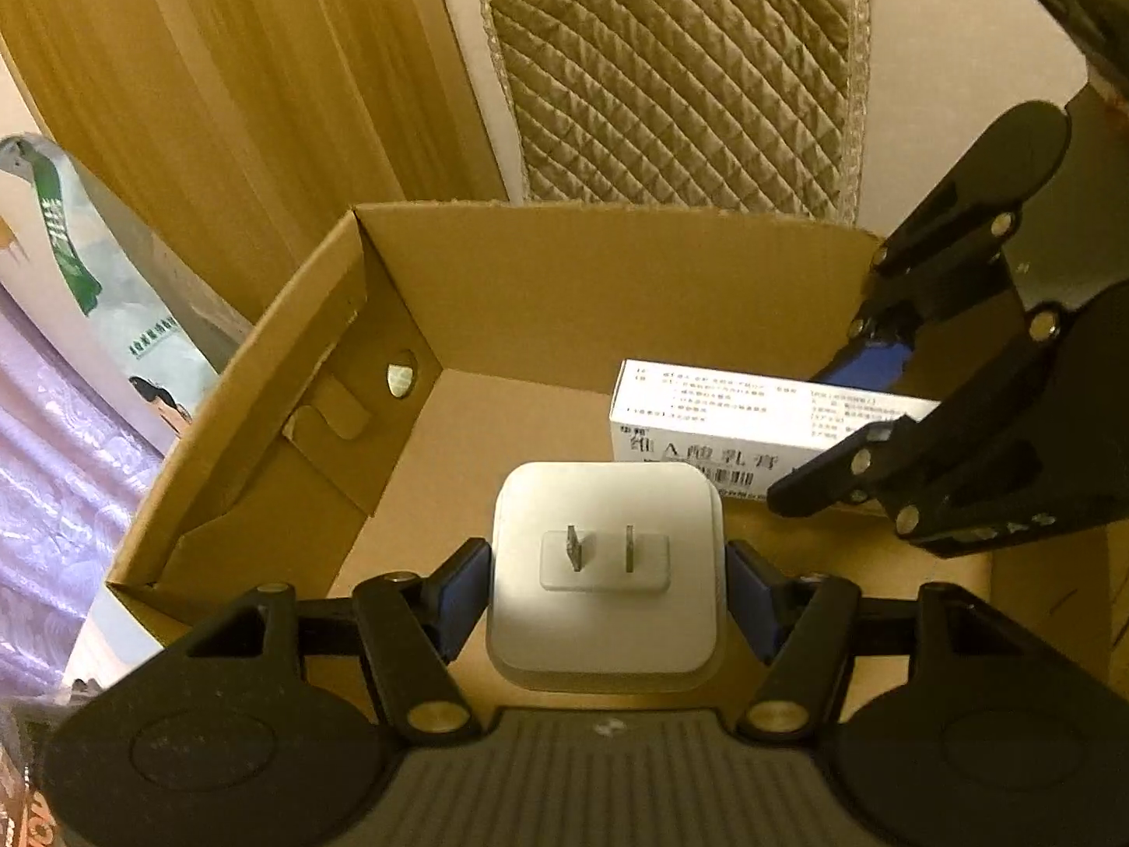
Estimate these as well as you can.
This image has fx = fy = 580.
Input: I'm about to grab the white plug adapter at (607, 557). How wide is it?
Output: about 2.2 inches
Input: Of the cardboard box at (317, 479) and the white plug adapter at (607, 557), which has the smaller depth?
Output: the white plug adapter
